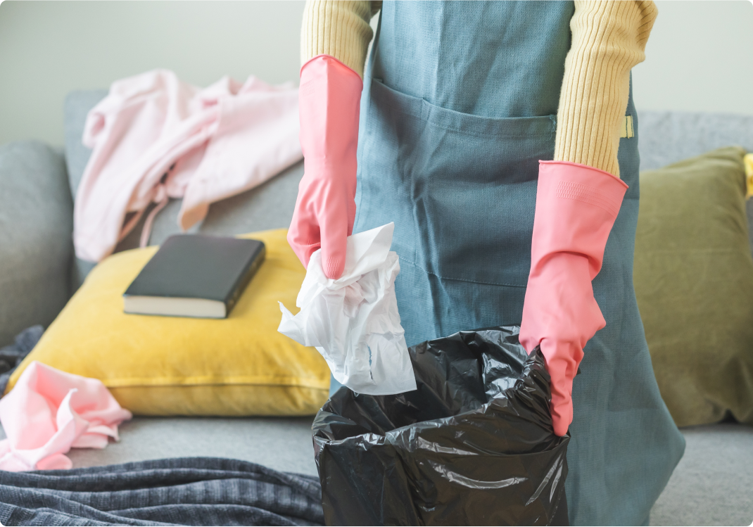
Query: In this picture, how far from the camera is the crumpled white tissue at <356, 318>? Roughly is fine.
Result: 75 centimeters
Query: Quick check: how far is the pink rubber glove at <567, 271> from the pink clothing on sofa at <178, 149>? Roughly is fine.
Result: 83 centimeters
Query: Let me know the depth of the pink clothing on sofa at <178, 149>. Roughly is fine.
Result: 135 centimeters
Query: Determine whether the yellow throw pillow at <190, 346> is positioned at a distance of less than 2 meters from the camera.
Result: Yes
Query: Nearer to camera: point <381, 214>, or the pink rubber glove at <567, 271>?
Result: The pink rubber glove at <567, 271>
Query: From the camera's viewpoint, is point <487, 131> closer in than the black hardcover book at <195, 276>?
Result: Yes
